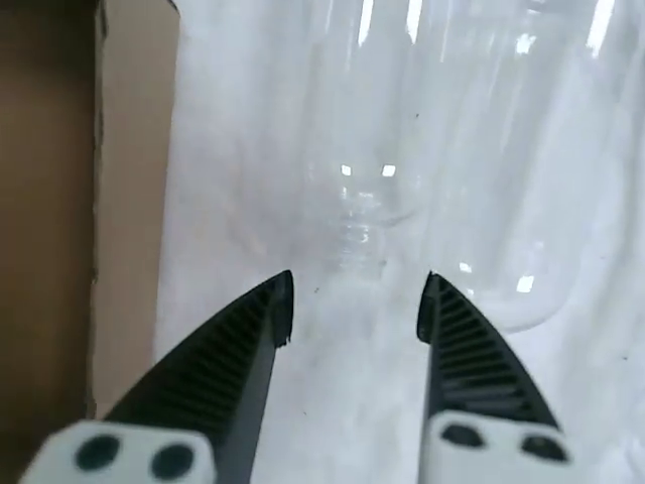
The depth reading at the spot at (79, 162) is 156 mm.
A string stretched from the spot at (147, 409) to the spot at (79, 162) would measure 105 mm.
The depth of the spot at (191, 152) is 154 mm.
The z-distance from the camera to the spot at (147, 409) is 87 mm.
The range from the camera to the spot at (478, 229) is 155 mm.
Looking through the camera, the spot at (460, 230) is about 155 mm away.
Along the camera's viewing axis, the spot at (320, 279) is 157 mm out.
